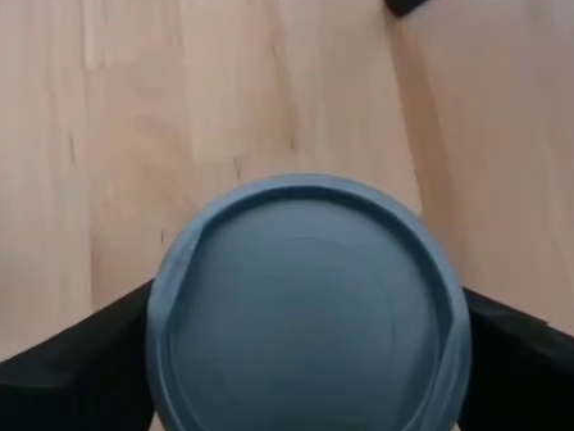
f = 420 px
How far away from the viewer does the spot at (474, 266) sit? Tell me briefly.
I'd estimate 16.8 cm.

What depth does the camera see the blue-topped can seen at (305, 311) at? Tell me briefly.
It's 8.4 cm away.

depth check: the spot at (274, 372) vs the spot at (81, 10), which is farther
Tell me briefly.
That would be the spot at (81, 10).

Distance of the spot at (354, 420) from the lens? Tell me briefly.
Maybe 8.0 cm.

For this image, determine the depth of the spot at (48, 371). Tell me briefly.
Depth: 5.6 cm.

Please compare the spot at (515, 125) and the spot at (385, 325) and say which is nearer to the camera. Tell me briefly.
It looks like the spot at (385, 325) is nearer.

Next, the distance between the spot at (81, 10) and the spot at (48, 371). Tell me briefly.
approx 19.3 cm

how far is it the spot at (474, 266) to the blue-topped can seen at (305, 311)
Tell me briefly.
Just about 10.9 cm.

